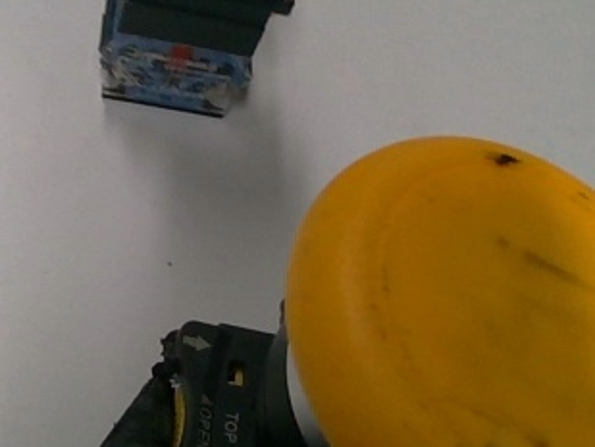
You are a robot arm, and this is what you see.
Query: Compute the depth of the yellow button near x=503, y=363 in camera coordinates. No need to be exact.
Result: 6 cm.
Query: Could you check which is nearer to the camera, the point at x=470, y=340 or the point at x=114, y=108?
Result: The point at x=470, y=340.
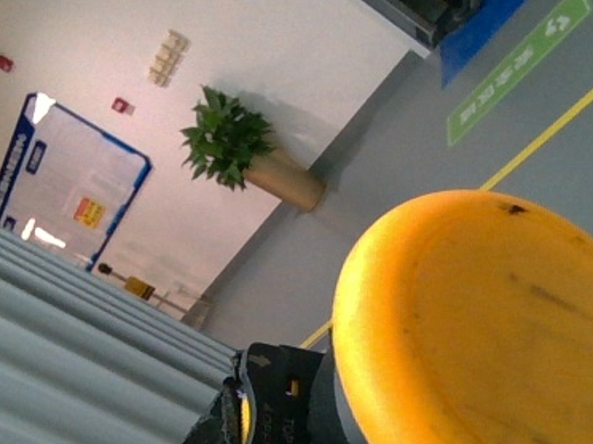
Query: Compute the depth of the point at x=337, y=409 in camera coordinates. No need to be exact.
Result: 7 cm.
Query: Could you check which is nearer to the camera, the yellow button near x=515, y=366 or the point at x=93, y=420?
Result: The yellow button near x=515, y=366.
